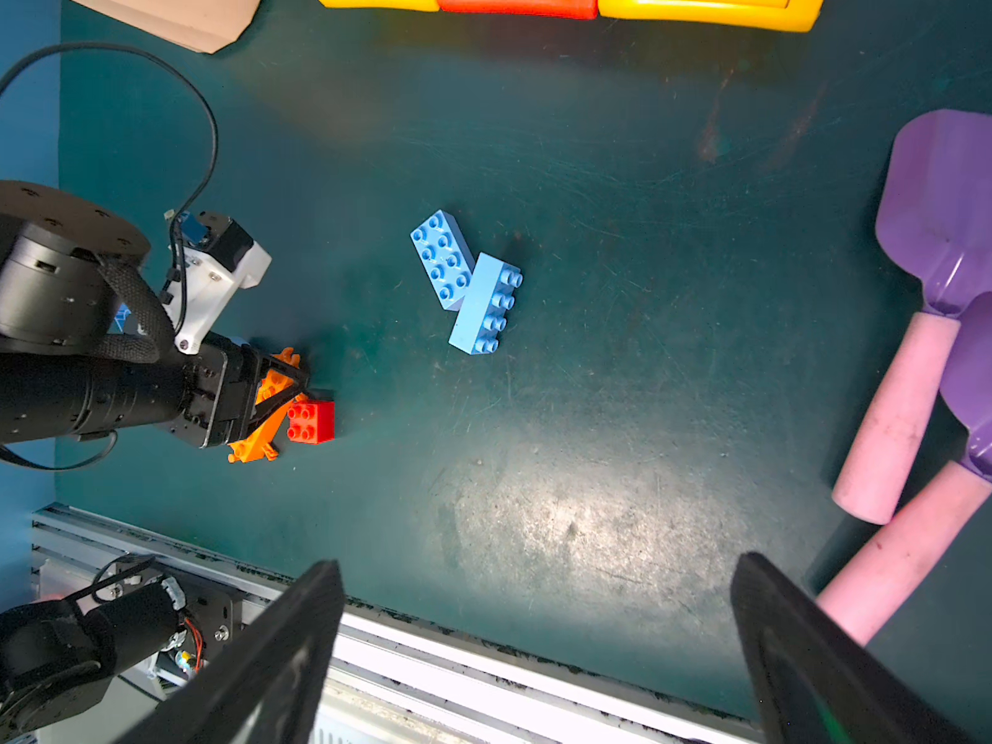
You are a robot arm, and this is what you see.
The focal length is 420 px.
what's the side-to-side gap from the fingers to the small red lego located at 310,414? Left 17.7 cm.
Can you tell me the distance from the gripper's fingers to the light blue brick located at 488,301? Approximately 20.6 cm.
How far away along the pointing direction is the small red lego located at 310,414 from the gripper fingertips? Approximately 23.5 cm.
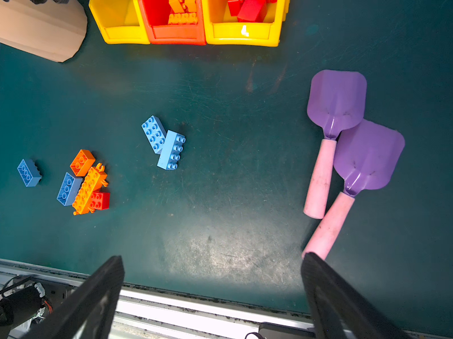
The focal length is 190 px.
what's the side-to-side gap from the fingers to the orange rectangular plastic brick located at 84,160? Left 26.0 cm.
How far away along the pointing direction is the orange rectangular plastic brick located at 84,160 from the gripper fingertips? Approximately 31.1 cm.
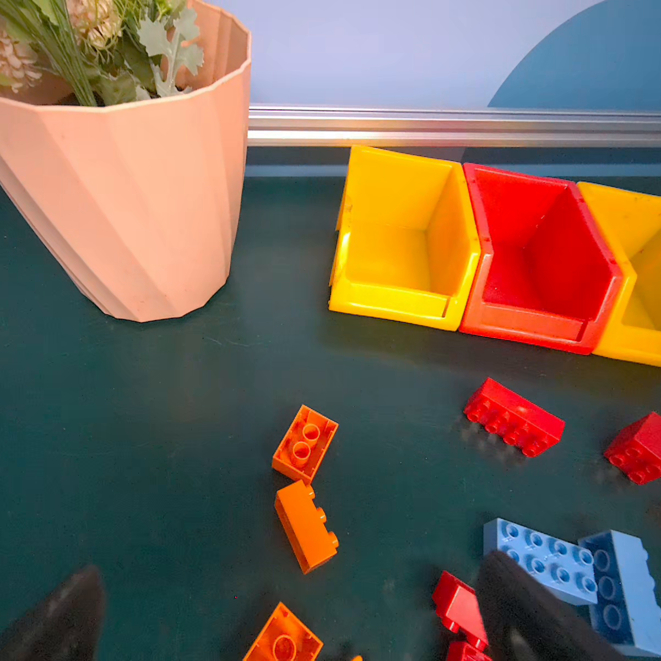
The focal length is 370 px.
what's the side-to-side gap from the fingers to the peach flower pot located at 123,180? Left 9.1 cm.
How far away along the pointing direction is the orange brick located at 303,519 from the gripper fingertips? Approximately 11.0 cm.
